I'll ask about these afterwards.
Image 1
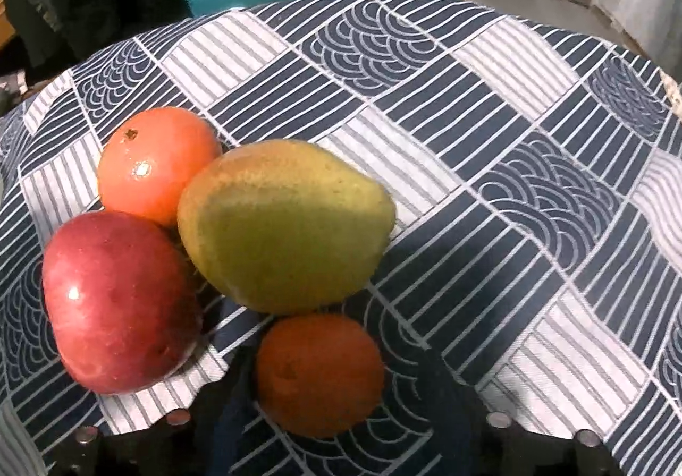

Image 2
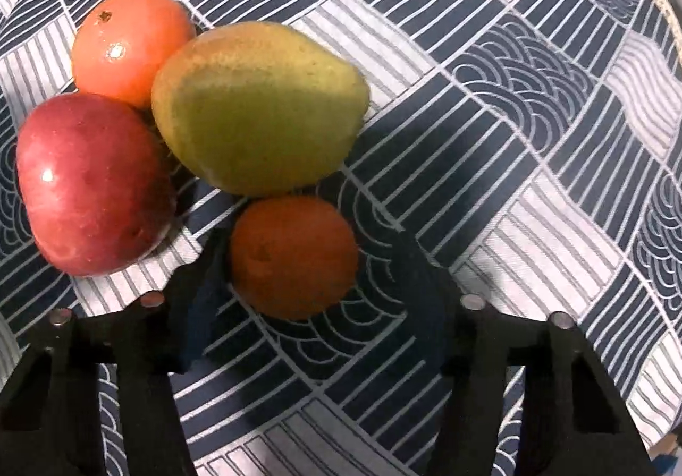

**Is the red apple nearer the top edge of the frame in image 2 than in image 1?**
yes

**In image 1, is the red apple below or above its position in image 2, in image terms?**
below

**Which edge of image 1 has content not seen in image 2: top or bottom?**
top

